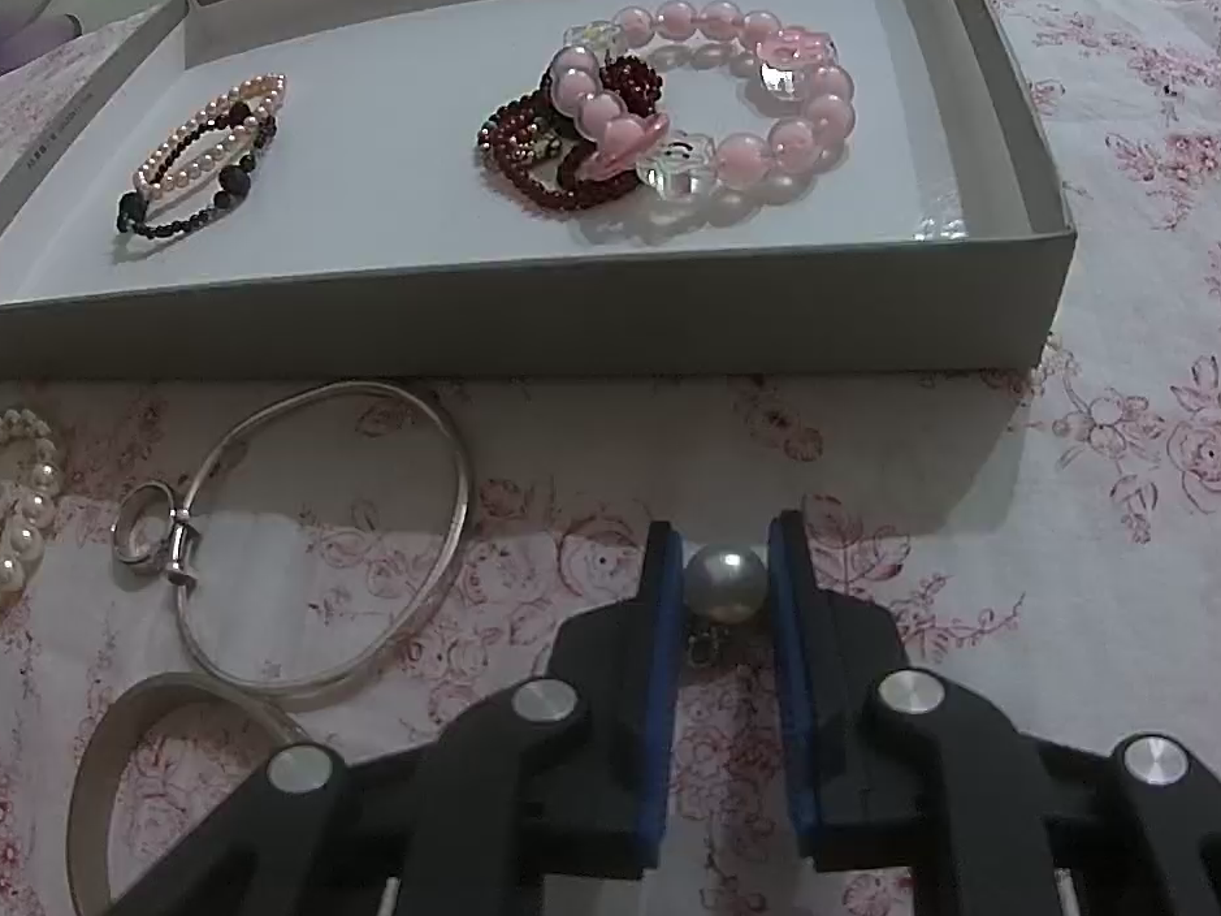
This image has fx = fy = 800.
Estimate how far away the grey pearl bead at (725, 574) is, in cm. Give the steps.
True size ≈ 1.2 cm
Edge pixels: (725, 545), (725, 625)
Apparent size = 625 - 545 = 80 px
Depth = focal length * true size / apparent size = 800 * 1.2 / 80 = 12.0 cm
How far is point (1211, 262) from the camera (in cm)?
16.2
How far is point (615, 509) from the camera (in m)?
0.14
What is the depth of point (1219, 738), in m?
0.10
